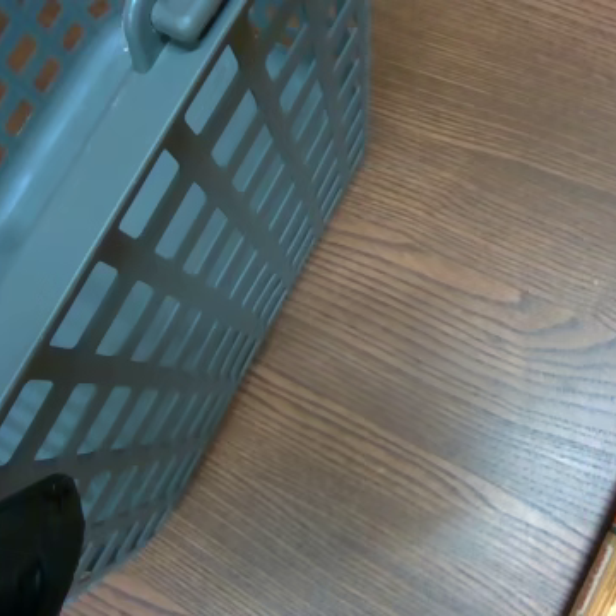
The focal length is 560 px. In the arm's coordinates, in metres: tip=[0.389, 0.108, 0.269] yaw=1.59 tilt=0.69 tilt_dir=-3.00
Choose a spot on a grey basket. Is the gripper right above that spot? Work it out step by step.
Grey basket: pixel (88, 168)
Where the gripper would land: (405, 457)
Gap right in the image: about -0.072 m
Gap up in the image: about 0.075 m
Image right, in the arm's axes = (cos(yaw), sin(yaw)) = (cos(1.59), sin(1.59)) = (-0.019, 1.000)
Image up, in the arm's axes = (-sin(yaw), cos(yaw)) = (-1.000, -0.019)
Move = gap right * image right + gap up * image up = -0.072 * (-0.019, 1.000) + 0.075 * (-1.000, -0.019) = (-0.074, -0.073) m
Goal = tip + move = (0.389, 0.108) + (-0.074, -0.073) = (0.315, 0.035) m
Distance to move = sqrt((-0.074)^2 + (-0.073)^2) = 0.104 m
Lined up (within 0.02 m)? 0.104 >= 0.02, so no
